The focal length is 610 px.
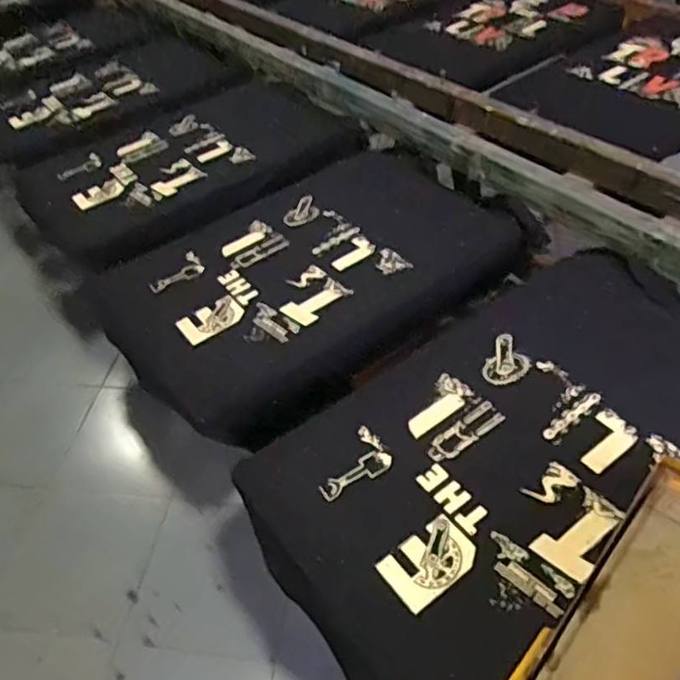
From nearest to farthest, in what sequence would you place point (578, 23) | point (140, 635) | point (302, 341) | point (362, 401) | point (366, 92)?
point (362, 401), point (302, 341), point (366, 92), point (140, 635), point (578, 23)

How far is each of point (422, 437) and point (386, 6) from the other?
1481 millimetres

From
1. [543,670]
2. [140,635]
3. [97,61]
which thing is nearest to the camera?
[543,670]

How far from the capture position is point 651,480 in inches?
24.00

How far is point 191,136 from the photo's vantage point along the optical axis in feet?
4.14

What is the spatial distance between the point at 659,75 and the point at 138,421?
5.359ft

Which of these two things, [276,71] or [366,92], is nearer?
[366,92]

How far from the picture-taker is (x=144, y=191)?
45.86 inches

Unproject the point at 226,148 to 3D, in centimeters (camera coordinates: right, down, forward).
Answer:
(-23.0, -38.8, 123.1)

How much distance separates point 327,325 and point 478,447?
28.9 cm

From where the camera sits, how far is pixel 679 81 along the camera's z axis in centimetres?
121.3

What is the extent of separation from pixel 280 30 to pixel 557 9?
682 mm

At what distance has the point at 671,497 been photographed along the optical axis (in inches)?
23.05

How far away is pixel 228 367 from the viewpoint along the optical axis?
33.23 inches

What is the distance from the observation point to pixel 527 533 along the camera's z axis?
0.63 m

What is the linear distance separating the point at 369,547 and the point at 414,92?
98.7 cm

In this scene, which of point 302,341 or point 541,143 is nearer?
point 302,341

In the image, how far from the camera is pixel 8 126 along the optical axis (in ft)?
4.66

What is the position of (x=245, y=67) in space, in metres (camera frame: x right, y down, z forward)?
(-0.223, -0.648, 1.442)

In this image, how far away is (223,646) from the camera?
134.6cm

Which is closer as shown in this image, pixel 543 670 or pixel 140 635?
pixel 543 670

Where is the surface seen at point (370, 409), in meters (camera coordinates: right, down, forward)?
(0.039, 0.088, 0.766)

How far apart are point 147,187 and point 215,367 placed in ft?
1.65
